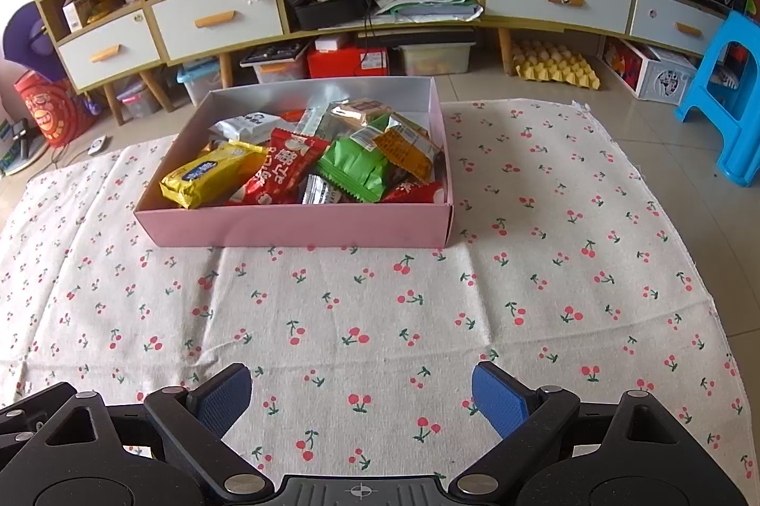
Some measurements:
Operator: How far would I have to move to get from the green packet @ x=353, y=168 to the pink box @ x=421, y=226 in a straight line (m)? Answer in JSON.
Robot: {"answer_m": 0.065}
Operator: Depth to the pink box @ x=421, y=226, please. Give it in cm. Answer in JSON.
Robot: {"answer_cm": 27.8}
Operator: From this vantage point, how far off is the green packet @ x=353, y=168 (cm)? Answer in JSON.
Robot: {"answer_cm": 28.5}
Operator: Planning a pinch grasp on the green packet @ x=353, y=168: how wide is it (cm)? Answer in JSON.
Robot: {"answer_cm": 3.5}
